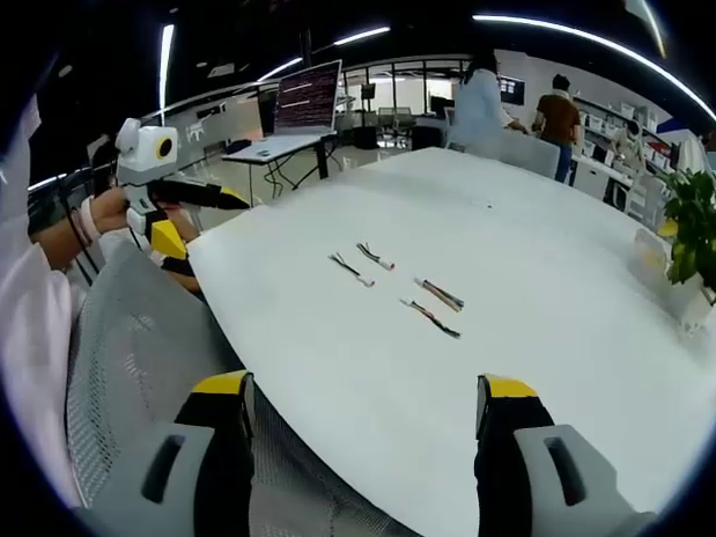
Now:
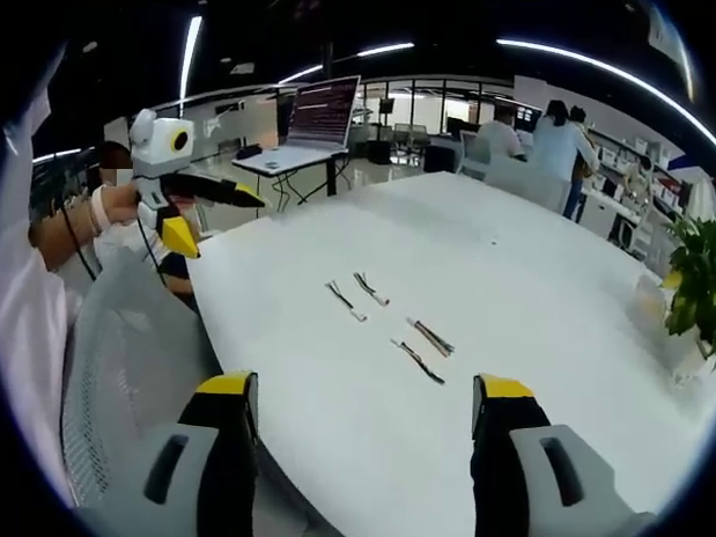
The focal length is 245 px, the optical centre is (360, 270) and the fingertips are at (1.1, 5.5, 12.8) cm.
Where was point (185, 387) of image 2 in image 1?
[195, 371]
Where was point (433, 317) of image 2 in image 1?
[439, 276]
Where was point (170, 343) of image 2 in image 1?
[180, 330]
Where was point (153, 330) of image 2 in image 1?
[162, 318]
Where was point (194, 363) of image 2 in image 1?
[206, 348]
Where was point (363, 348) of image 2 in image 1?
[374, 311]
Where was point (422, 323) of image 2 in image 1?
[430, 282]
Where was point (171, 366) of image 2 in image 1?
[183, 352]
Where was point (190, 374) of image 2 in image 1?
[201, 358]
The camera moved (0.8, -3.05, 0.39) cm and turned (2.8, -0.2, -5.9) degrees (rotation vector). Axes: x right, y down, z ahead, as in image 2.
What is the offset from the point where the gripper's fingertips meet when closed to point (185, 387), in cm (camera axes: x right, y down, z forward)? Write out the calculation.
In image 1: (195, 371)
Lens distortion: too large to triangulate
Depth by eye: about 20.2 cm
Right of the camera: about -19.8 cm
Down from the camera: about 13.2 cm
Offset = (right, down, depth) - fingertips = (-19.8, 13.2, 20.2) - (1.1, 5.5, 12.8) = (-20.9, 7.7, 7.4) cm
Between the fingers? no
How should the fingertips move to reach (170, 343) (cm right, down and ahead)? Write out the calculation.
In image 1: (180, 330)
Lens distortion: too large to triangulate
Depth by eye: about 22.2 cm
Right of the camera: about -23.0 cm
Down from the camera: about 8.8 cm
Offset = (right, down, depth) - fingertips = (-23.0, 8.8, 22.2) - (1.1, 5.5, 12.8) = (-24.1, 3.3, 9.4) cm
Between the fingers? no
